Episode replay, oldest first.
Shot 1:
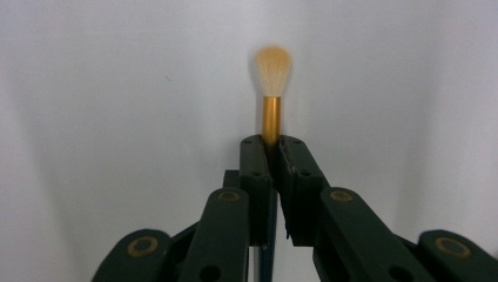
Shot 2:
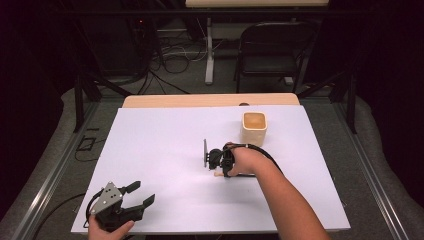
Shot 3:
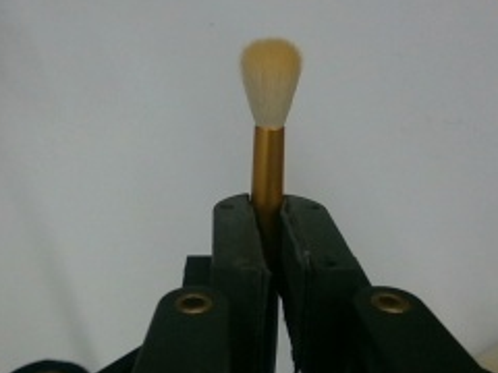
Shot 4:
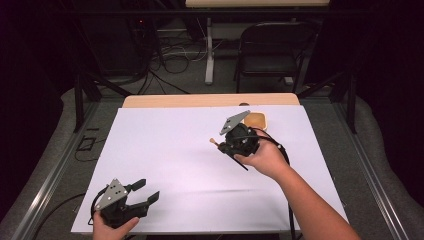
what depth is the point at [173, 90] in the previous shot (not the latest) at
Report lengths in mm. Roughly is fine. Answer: 295 mm
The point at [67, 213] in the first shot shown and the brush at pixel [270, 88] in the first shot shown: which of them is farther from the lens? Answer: the point at [67, 213] in the first shot shown
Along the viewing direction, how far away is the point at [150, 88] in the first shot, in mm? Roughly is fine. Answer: 99 mm
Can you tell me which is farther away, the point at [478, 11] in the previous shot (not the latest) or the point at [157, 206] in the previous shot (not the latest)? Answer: the point at [478, 11] in the previous shot (not the latest)
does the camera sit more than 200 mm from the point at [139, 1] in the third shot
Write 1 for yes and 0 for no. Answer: 1
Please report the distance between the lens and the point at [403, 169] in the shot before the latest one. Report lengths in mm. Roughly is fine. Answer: 295 mm
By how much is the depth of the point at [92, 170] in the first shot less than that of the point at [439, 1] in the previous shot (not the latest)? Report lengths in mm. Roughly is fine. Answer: 256 mm
